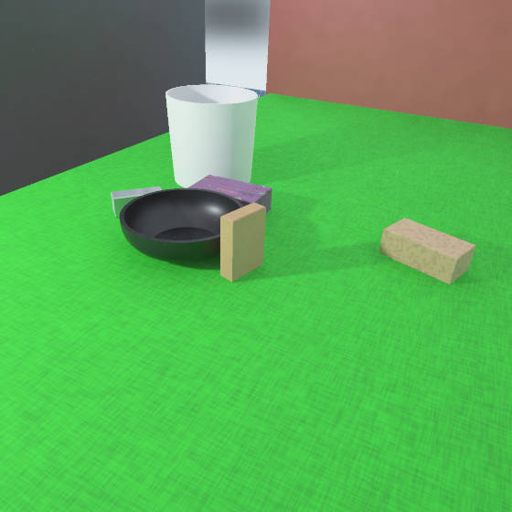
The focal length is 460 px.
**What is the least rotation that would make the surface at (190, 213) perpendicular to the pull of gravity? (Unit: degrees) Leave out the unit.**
45

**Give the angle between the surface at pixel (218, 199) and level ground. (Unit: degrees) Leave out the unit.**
83

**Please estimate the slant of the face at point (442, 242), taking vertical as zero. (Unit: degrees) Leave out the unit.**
90

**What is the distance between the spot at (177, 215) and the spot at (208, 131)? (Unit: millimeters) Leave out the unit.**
110

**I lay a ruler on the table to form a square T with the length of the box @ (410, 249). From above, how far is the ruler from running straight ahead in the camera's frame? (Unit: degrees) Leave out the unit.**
46

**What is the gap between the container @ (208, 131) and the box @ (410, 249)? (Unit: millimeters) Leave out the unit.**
205

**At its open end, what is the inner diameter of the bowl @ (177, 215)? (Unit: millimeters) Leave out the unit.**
110

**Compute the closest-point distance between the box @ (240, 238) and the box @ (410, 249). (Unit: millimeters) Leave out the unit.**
118

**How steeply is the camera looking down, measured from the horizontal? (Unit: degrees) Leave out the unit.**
31

